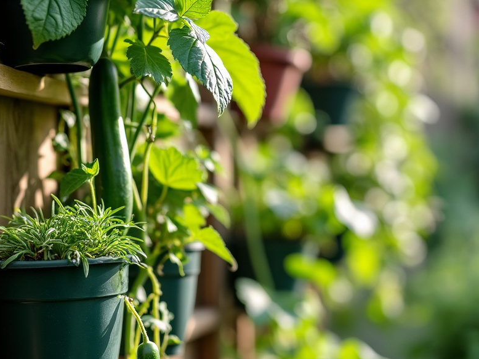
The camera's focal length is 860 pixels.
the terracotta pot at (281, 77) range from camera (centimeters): 156.0
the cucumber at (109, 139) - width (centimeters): 3.7
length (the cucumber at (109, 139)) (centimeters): 17.5
